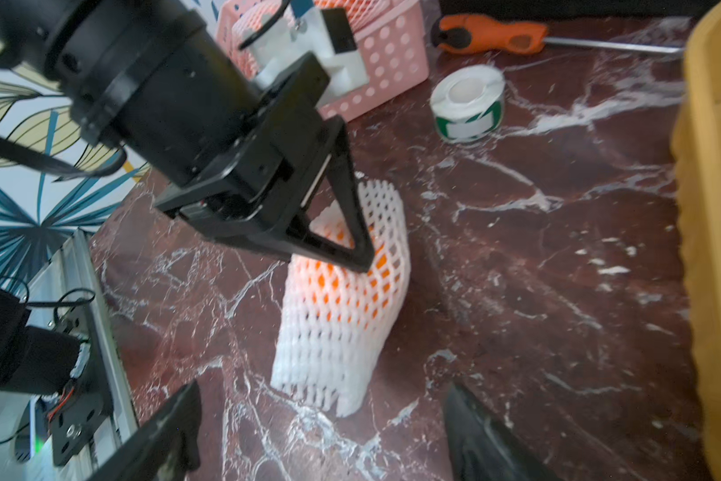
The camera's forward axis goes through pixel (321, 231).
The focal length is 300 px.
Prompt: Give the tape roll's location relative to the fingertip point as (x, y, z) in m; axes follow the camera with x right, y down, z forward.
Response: [0.119, -0.146, 0.148]

